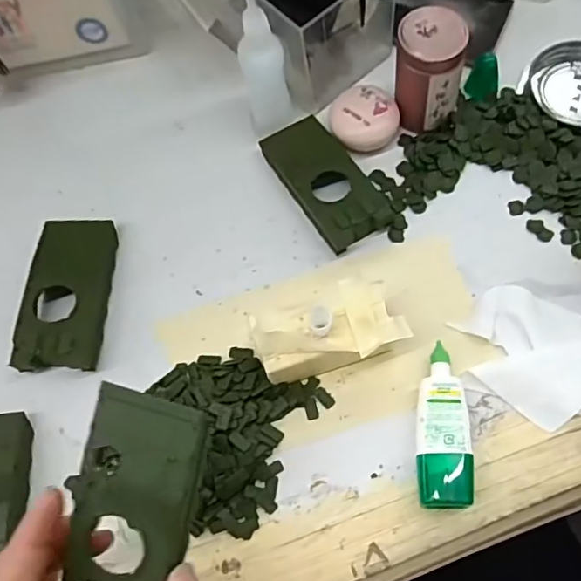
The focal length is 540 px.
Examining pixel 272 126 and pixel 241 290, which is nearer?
pixel 241 290

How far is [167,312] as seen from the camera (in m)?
0.38

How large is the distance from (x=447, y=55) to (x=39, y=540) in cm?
34.8

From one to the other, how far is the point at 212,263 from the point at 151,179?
83 mm

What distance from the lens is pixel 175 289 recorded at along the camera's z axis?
383mm

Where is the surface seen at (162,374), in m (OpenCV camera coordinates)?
(-0.077, 0.057, 0.355)

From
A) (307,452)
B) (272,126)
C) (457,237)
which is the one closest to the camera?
(307,452)

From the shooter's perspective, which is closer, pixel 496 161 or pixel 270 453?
pixel 270 453

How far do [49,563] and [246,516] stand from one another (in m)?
0.11

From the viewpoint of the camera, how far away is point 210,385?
336 millimetres

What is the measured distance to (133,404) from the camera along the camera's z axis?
0.741ft

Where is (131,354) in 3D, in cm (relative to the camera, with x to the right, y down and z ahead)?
(-9.7, 4.5, 36.4)

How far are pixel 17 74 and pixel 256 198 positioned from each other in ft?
0.69

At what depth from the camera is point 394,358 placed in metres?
0.34

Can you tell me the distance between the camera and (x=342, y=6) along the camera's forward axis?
1.272 ft

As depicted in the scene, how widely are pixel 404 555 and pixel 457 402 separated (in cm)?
9.3

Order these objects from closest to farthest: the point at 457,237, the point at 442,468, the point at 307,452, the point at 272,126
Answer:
the point at 442,468 → the point at 307,452 → the point at 457,237 → the point at 272,126

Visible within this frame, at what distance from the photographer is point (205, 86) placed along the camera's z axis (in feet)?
1.51

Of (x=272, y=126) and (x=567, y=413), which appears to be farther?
(x=272, y=126)

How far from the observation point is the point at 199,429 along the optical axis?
8.60 inches

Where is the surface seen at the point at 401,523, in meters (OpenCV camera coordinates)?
(0.065, 0.136, 0.290)

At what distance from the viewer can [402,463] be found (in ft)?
1.00

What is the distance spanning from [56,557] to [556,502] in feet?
0.85
